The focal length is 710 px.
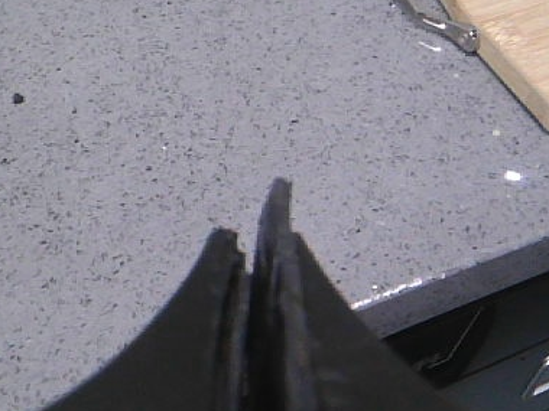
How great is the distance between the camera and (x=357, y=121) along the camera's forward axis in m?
0.339

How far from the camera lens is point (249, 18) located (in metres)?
0.384

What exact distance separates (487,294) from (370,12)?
163 millimetres

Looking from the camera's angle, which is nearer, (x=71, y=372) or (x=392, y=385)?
(x=392, y=385)

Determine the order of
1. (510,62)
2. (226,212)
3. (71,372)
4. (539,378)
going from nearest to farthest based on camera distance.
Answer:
(71,372)
(226,212)
(510,62)
(539,378)

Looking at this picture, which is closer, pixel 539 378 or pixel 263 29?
pixel 263 29

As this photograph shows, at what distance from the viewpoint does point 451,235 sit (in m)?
0.302

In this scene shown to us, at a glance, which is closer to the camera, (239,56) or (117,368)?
(117,368)

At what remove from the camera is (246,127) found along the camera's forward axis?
1.109 ft

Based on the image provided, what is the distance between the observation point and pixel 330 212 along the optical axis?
31.0cm

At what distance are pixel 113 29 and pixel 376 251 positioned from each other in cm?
19.3

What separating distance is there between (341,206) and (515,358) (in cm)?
24.0

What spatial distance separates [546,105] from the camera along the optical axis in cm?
32.2

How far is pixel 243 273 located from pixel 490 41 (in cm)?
27.1

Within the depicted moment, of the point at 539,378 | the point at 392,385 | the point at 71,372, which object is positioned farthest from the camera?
the point at 539,378

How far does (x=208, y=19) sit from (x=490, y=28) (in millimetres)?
150

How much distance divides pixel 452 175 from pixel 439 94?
5.0 centimetres

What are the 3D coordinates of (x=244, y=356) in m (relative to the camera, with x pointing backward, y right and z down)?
(-0.108, -0.004, 0.022)

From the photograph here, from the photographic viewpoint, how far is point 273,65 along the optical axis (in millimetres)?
362

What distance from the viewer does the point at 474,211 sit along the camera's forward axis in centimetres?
30.8

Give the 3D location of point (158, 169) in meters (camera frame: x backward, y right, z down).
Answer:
(-0.325, -0.054, -0.017)

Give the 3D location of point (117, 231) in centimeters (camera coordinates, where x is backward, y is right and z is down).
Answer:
(-30.7, -6.7, 1.1)

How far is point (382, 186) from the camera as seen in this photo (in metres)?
0.317
